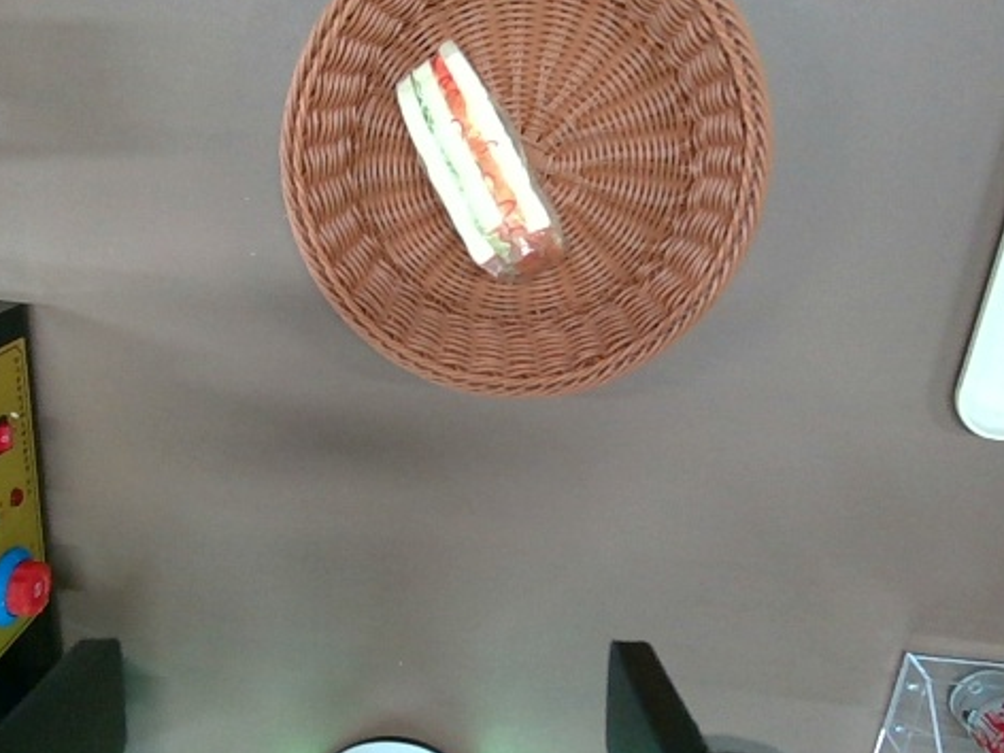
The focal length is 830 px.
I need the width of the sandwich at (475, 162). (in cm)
Best guess: 5.2 cm.
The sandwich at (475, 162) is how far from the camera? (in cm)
I'd estimate 45.5 cm.
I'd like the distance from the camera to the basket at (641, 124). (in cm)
52.3 cm from the camera.
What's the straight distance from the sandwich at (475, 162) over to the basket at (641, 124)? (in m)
Roughly 0.135 m.
